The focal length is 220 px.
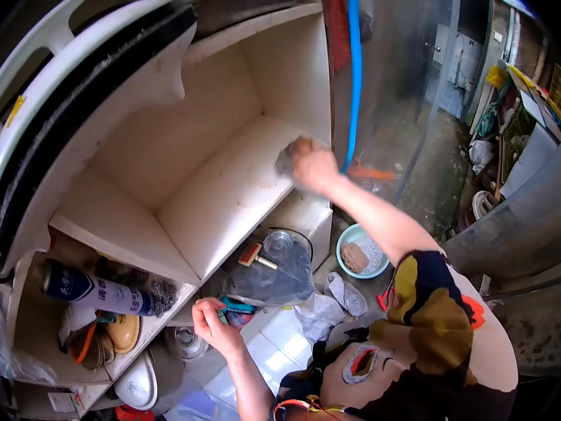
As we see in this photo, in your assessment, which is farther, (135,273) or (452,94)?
(452,94)

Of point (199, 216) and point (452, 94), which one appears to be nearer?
point (199, 216)

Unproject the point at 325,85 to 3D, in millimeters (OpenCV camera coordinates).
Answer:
(94, -260, 387)

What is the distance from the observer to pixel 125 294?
335 millimetres

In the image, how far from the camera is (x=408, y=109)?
64.81 inches

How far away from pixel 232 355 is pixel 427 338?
0.310 metres

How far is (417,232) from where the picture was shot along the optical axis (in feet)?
1.065

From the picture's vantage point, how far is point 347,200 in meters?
0.391

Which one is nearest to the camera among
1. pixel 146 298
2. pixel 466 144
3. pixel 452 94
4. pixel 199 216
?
pixel 146 298

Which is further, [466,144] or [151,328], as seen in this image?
[466,144]

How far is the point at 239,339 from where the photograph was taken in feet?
1.093

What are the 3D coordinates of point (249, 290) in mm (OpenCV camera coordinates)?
(-102, 266, 676)

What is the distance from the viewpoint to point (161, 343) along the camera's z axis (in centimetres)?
59.4

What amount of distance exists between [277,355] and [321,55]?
3064 millimetres

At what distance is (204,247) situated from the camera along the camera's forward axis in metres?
0.468

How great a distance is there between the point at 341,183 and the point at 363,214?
0.248 ft

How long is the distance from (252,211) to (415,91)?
2085mm

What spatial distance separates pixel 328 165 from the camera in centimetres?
42.9

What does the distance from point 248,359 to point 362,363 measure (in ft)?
0.734

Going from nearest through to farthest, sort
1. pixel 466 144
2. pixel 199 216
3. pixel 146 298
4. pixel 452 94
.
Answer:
pixel 146 298
pixel 199 216
pixel 466 144
pixel 452 94

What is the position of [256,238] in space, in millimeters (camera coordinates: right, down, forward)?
(-90, 103, 789)

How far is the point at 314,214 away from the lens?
84.8 centimetres

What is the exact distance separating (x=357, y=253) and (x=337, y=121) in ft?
2.945
